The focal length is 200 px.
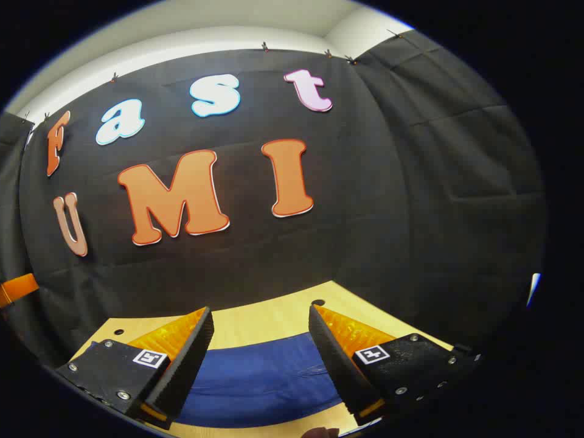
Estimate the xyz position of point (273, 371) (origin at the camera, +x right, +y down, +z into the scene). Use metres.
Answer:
(-0.019, 0.425, 0.342)

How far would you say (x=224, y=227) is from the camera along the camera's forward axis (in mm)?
683

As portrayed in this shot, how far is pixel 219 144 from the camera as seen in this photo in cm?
66.7

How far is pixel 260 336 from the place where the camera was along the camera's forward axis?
0.502m

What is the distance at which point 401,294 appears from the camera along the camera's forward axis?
763mm

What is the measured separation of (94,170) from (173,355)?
33.73 inches

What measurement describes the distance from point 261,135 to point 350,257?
0.686 metres

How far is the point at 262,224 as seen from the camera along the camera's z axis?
0.730 meters

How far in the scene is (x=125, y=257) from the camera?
1.786ft

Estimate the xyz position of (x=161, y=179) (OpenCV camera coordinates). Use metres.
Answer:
(-0.477, -0.173, 0.599)

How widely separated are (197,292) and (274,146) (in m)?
0.729

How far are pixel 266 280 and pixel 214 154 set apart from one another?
59.4 centimetres

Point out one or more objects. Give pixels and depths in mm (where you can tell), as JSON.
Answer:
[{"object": "table", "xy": [266, 320], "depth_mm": 593}, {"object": "jeans", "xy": [260, 377]}]

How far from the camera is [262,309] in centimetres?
67.3

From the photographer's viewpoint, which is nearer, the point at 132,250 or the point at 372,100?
the point at 132,250

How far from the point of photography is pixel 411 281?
740 mm
